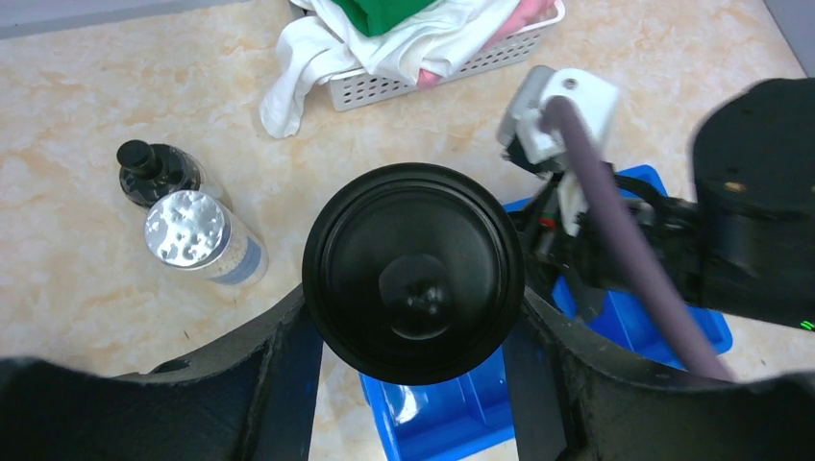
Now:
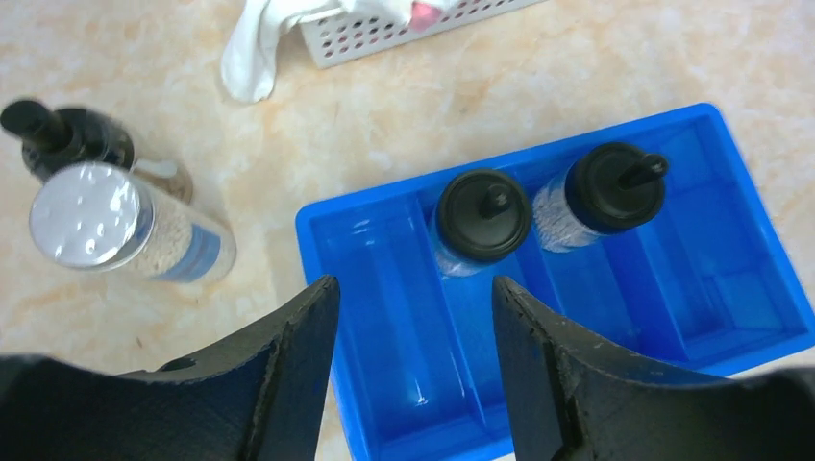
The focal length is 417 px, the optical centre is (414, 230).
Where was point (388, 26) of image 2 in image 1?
[396, 81]
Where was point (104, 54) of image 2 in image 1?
[157, 94]
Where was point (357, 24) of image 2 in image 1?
[372, 80]
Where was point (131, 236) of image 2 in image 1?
[218, 244]
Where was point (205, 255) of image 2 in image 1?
[252, 262]
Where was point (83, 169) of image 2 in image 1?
[184, 194]
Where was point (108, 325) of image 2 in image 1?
[160, 320]
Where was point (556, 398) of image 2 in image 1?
on the gripper
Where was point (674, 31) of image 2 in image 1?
[622, 89]
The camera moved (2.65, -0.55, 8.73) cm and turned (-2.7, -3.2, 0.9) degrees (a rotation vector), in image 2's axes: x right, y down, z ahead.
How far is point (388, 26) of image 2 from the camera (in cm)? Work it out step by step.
Same point in image 1: (396, 81)
Lens distortion: small
With the camera's turn undone = (396, 81) rotated by (2.7, 3.2, -0.9) degrees = (417, 59)
Shift in y = 59 - 26 = 33 px
Pixels from centre = 59 - 230 = -171 px
Depth = (focal length * move down - pixels from centre * move ahead) / shift = (417 * (-0.55) - (-171) * 8.73) / 33 = (-229.35 - (-1492.83)) / 33 = 1263.48 / 33 = 38.3 cm
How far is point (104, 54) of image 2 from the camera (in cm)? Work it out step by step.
Same point in image 1: (157, 94)
Lens distortion: small
With the camera's turn undone = (157, 94) rotated by (2.7, 3.2, -0.9) degrees = (182, 81)
Shift in x = 182 - 104 = 78 px
Pixels from centre = 182 - 414 = -232 px
Depth = (focal length * move right - pixels from centre * move ahead) / shift = (417 * 2.65 - (-232) * 8.73) / 78 = (1105.05 - (-2025.36)) / 78 = 3130.41 / 78 = 40.1 cm
